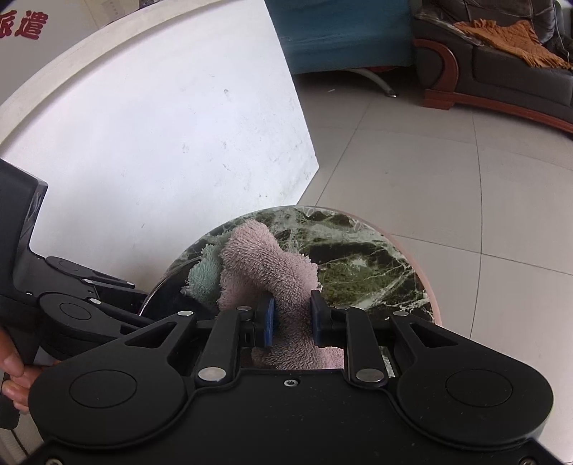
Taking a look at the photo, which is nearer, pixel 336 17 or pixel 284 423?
pixel 284 423

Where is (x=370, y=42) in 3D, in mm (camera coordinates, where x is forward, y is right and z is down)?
(1188, 452, -1090)

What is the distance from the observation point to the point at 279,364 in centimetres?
12.6

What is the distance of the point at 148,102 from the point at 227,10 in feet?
1.162

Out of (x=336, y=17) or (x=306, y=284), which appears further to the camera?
(x=336, y=17)

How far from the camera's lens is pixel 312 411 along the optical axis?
0.151ft

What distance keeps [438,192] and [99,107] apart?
40.67 inches

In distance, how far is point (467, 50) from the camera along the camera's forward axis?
0.853 metres

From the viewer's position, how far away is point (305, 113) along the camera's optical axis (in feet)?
4.930

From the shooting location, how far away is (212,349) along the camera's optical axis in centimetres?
6.8

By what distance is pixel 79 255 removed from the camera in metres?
0.375

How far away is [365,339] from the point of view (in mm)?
74

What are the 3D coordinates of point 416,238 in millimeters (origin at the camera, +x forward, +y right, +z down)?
(795, 403, 14)

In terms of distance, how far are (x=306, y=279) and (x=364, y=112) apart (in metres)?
1.440

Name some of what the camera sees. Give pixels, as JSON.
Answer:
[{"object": "orange throw", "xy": [508, 36]}]

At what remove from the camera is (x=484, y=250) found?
2.246ft

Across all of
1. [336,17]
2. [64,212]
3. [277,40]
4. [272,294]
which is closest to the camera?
[272,294]

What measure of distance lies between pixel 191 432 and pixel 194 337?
5.0 centimetres
